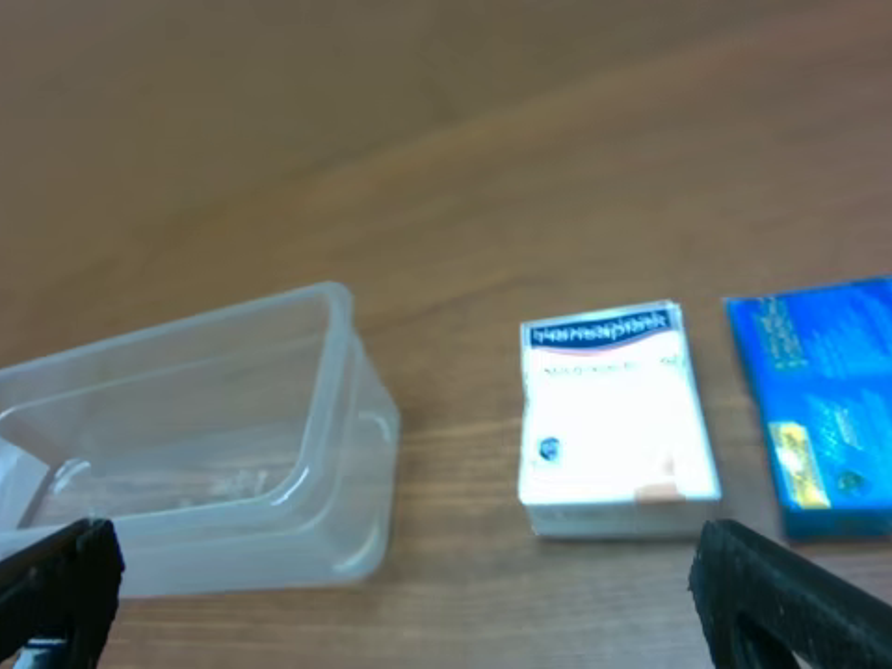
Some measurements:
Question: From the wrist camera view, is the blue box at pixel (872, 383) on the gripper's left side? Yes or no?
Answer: No

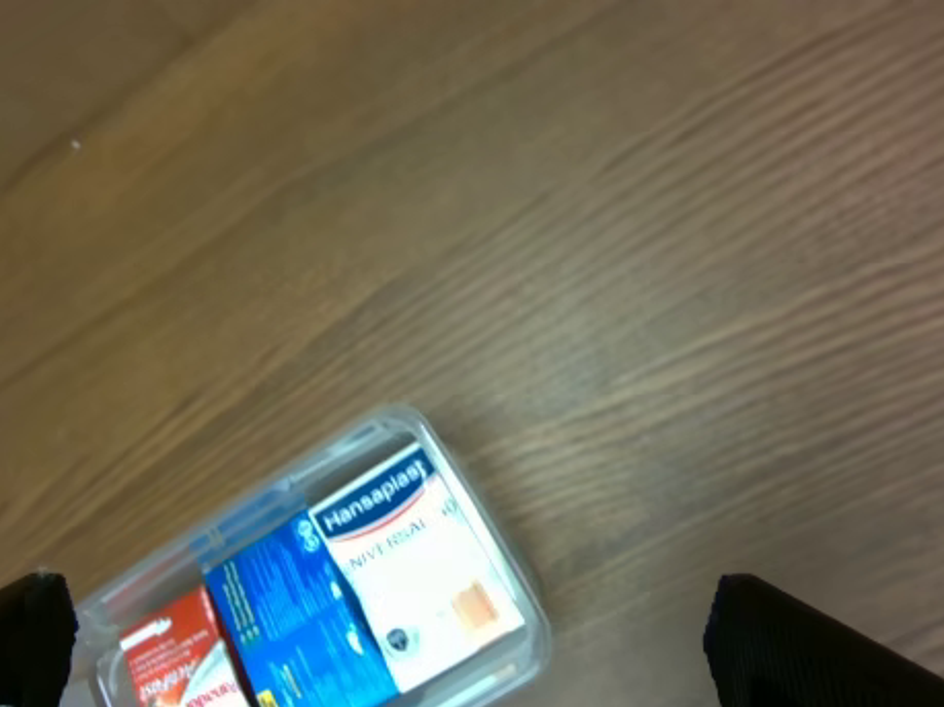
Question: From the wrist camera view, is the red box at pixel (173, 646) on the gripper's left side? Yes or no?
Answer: Yes

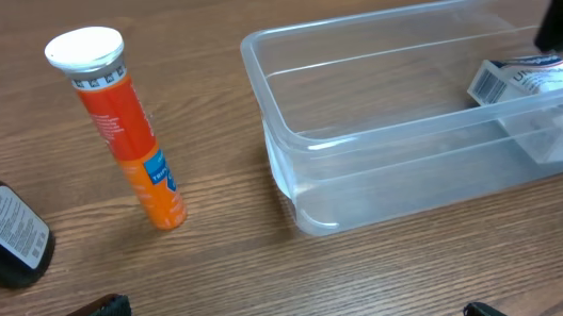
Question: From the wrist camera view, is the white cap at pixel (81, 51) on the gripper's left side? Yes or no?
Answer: Yes

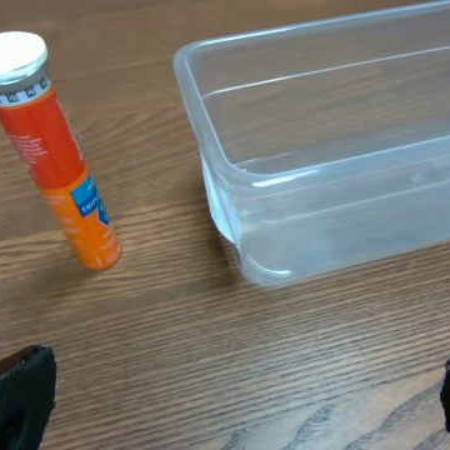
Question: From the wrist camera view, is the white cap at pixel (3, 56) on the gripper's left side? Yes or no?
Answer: Yes

